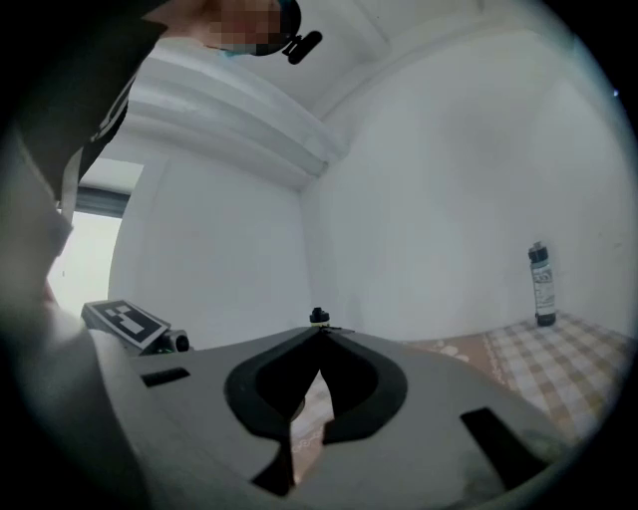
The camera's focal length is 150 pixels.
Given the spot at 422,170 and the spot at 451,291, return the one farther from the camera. the spot at 422,170
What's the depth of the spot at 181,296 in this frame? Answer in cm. 48.5 cm
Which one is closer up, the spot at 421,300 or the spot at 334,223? the spot at 421,300
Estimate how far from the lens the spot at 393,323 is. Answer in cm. 60.7 cm
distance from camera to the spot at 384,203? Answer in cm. 70.7 cm
